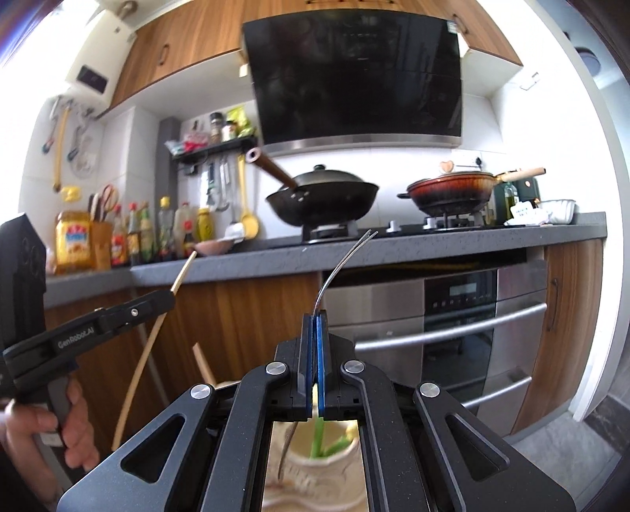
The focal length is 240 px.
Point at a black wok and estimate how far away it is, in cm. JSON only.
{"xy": [323, 196], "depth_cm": 62.1}
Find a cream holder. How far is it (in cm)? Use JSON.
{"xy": [315, 469], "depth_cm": 15.1}
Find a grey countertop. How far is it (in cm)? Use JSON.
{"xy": [256, 256], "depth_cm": 43.0}
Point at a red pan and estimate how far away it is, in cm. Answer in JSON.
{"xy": [448, 193], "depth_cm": 61.8}
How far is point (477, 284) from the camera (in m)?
0.435
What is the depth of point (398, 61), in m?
0.677
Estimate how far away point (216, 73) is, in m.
0.725
